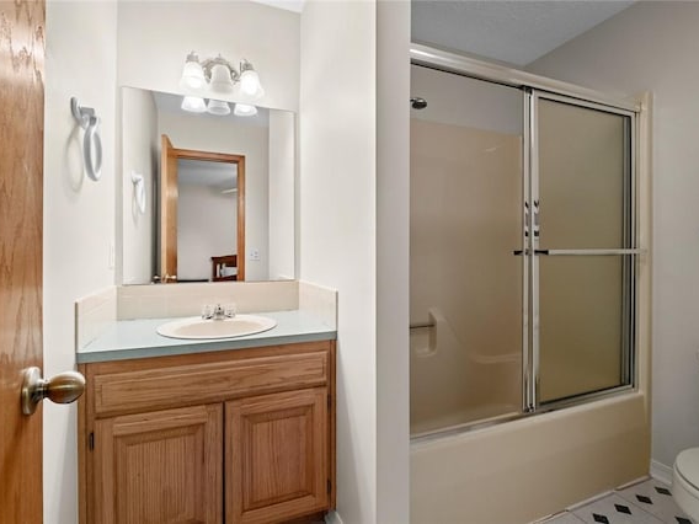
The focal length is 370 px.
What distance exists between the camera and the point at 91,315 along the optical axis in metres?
1.32

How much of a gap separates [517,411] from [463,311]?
0.59 metres

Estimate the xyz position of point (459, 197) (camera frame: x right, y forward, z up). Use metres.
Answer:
(0.62, 2.12, 0.37)

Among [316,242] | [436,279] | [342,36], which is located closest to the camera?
[342,36]

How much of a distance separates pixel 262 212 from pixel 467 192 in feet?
3.83

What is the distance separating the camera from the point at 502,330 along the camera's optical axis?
2150mm

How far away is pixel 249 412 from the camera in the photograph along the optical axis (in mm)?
1416

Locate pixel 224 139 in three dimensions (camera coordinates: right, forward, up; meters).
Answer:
(-0.68, 1.98, 0.67)

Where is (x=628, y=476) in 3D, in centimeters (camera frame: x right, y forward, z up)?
(144, 196, -111)

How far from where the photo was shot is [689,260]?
1907 mm

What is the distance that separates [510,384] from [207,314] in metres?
1.63

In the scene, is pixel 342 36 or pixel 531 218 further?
pixel 531 218

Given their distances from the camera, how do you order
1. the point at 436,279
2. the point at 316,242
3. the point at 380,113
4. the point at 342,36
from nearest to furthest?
the point at 380,113
the point at 342,36
the point at 316,242
the point at 436,279

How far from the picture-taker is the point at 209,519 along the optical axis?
1361 mm

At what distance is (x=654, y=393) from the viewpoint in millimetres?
2045

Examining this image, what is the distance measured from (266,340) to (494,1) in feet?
7.19

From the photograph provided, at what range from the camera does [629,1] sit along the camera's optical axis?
6.86 feet

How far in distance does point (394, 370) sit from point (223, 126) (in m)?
1.56

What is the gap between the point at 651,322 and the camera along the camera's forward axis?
6.79 ft

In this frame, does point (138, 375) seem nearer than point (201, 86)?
Yes

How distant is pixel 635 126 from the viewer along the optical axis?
82.9 inches

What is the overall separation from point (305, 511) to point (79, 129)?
1643 millimetres

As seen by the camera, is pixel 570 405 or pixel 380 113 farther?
pixel 570 405
